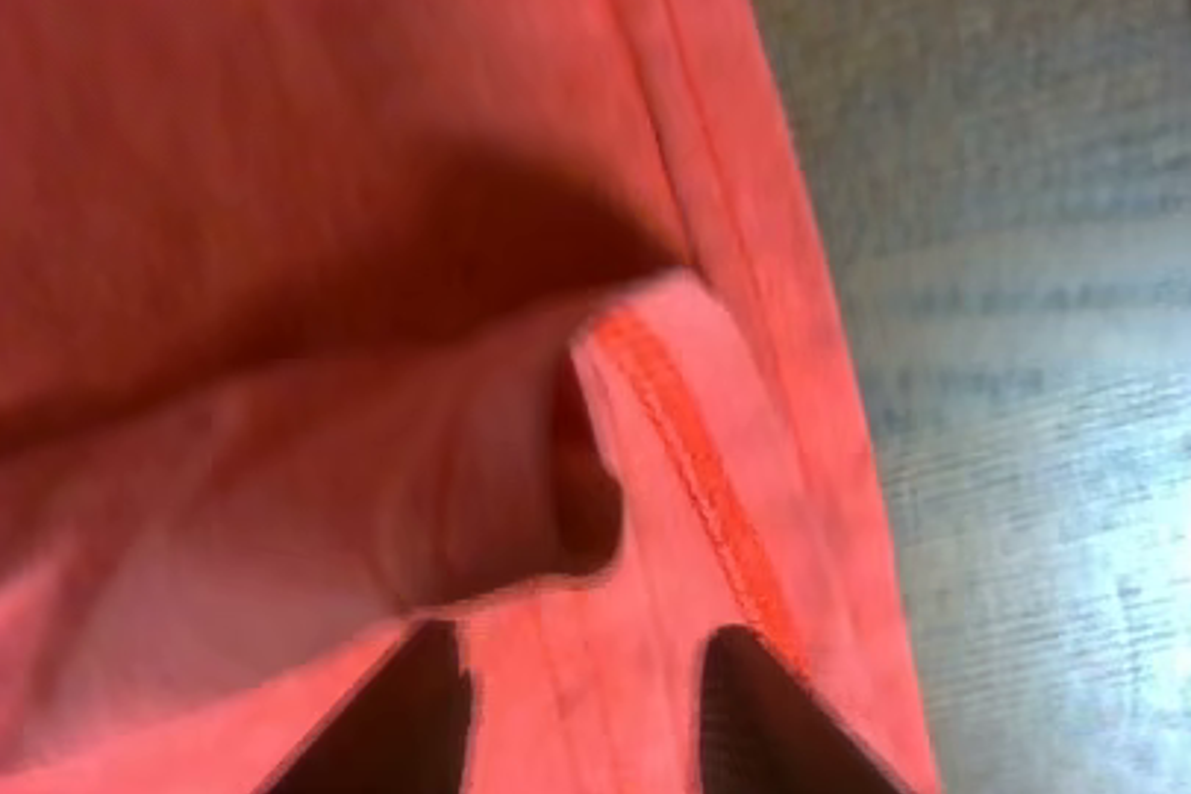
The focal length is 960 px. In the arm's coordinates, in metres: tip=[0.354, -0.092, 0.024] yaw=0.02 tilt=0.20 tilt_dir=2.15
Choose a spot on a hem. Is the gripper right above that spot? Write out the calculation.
Hem: at (648, 501)
Where the gripper would land: (604, 534)
Error right in the image ≈ 0.006 m
Error up in the image ≈ 0.004 m
Image right, in the arm's axes = (cos(yaw), sin(yaw)) = (cos(0.02), sin(0.02)) = (1.000, 0.020)
Image up, in the arm's axes = (-sin(yaw), cos(yaw)) = (-0.020, 1.000)
Move = error right × image right + error up × image up = 0.006 × (1.000, 0.020) + 0.004 × (-0.020, 1.000) = (0.006, 0.004) m
New position = tip + move = (0.354, -0.092) + (0.006, 0.004) = (0.360, -0.088) m
Length of the move = √(0.006² + 0.004²) = 0.007 m
Lined up (within 0.02 m)? 0.007 < 0.02, so yes
